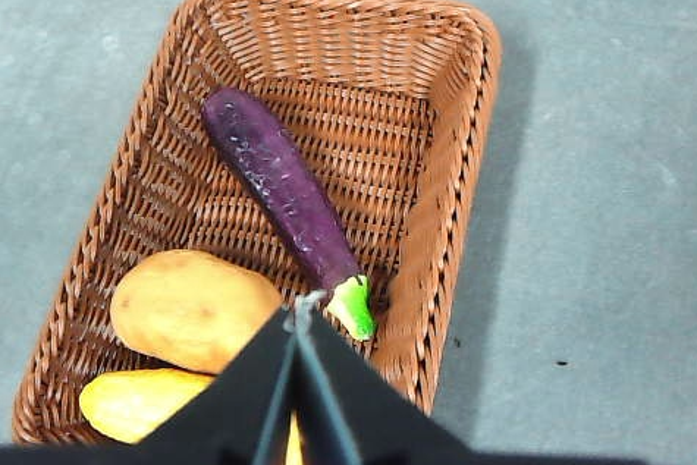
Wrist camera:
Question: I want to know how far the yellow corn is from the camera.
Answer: 12.3 in

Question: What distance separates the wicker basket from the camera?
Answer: 13.3 in

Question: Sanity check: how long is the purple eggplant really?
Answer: 6.0 in

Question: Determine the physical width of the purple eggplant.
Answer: 1.2 in

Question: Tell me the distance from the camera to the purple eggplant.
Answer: 14.1 in

